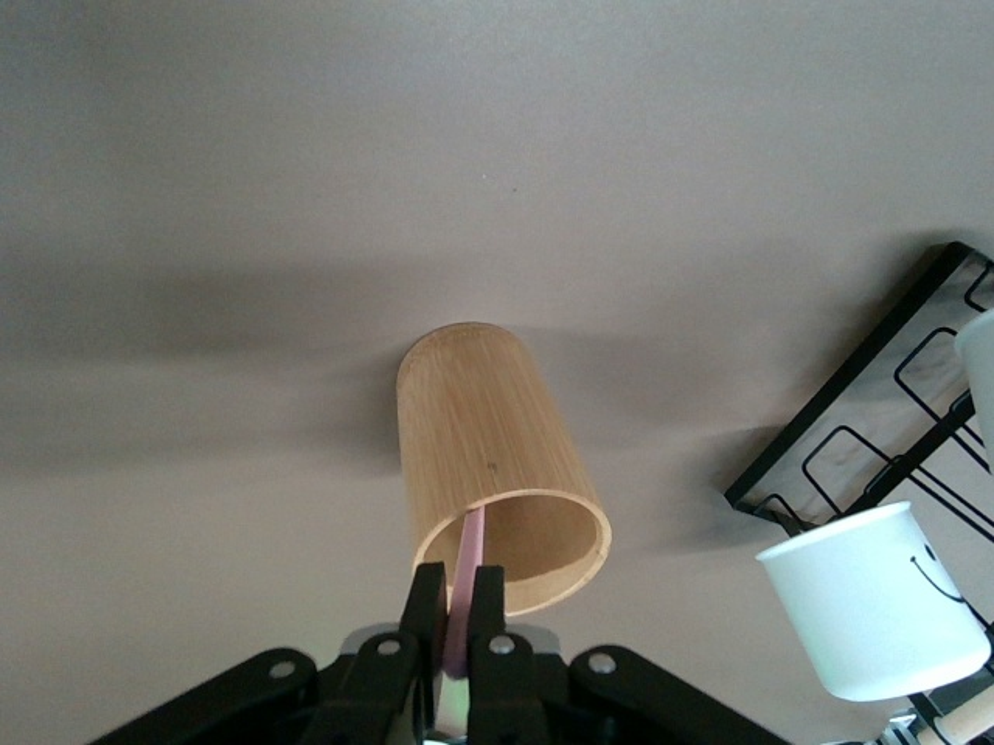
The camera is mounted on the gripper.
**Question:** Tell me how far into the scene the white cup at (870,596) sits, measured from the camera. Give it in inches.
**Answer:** About 12.4 inches

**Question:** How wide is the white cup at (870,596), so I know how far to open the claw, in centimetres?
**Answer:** About 8.5 centimetres

